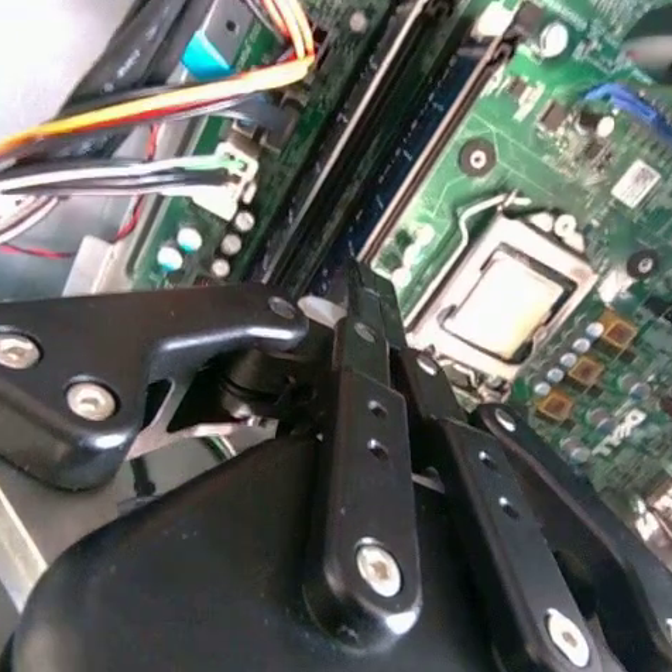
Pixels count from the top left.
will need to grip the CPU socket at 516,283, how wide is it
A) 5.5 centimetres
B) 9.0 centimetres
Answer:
A
